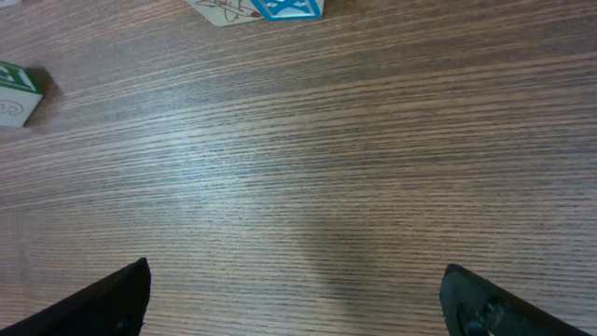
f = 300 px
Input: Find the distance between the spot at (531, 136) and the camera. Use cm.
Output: 11.9
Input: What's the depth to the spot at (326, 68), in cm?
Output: 14.4
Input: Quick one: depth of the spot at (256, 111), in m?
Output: 0.155
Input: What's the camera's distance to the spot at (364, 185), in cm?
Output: 13.8
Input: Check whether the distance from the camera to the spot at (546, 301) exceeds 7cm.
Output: yep
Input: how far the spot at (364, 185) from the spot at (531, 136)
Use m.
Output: 0.069
